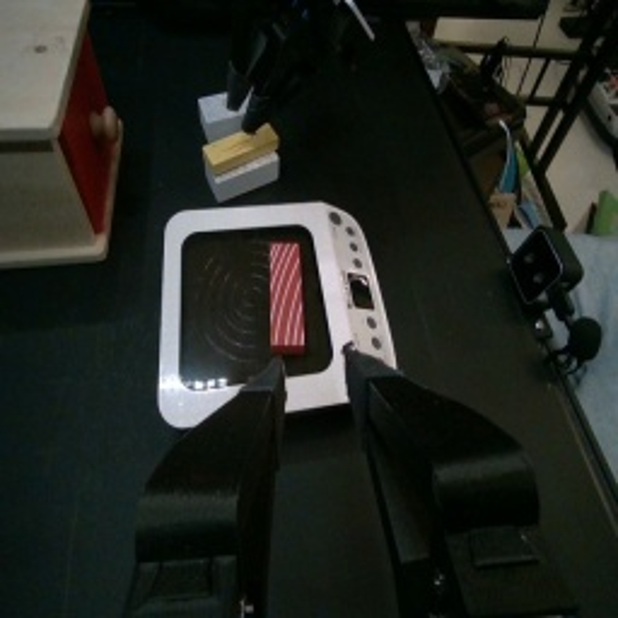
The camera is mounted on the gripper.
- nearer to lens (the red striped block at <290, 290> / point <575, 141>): red striped block at <290, 290>
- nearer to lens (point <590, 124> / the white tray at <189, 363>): white tray at <189, 363>
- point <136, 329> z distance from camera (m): 0.306
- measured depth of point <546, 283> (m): 0.331
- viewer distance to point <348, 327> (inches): 11.5
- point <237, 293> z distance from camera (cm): 29.8
